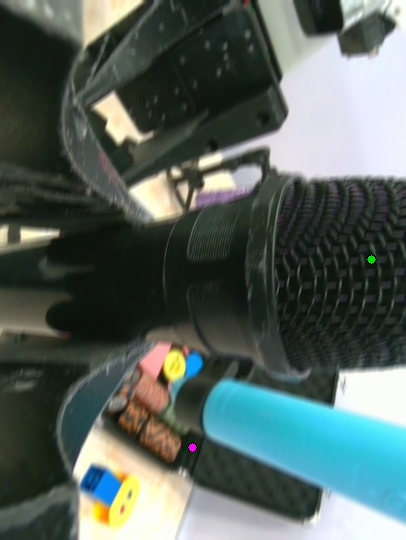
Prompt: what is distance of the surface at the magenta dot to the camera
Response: It's about 57.3 cm away.

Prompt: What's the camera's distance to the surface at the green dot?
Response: It's 7.1 cm away.

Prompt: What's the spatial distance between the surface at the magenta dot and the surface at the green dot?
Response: approx 58.3 cm

